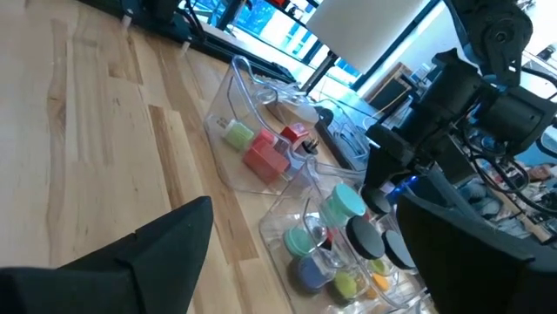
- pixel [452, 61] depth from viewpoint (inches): 14
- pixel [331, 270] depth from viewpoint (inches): 12
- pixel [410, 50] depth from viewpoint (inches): 171
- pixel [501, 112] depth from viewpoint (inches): 13
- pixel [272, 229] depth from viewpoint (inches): 14
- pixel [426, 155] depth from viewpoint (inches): 15
